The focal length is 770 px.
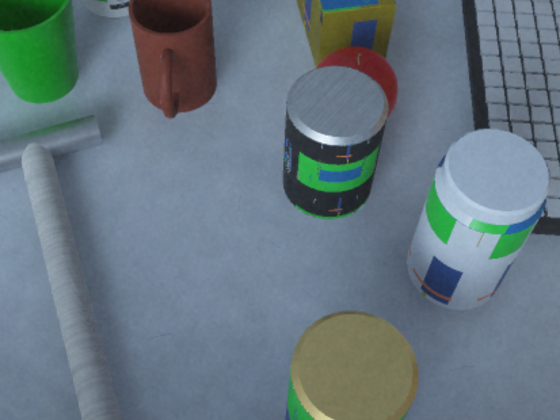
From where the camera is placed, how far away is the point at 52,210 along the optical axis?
59.8cm

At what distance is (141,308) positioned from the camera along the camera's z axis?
1.919ft

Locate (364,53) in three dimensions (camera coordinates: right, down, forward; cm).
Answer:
(7.0, -13.0, 63.4)

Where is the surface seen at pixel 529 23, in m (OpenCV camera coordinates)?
(0.237, -0.177, 0.727)

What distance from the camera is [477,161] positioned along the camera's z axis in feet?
1.608

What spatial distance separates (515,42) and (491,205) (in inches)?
11.92

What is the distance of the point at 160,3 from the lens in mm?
652

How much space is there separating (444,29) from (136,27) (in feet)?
1.009

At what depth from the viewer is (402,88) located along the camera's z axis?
703 mm

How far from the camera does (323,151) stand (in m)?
0.545

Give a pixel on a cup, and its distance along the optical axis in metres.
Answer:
[21, 6], 0.667 metres

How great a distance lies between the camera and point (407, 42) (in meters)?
0.733

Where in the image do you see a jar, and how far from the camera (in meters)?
(477,217), 0.481 meters

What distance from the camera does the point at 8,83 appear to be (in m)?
0.670
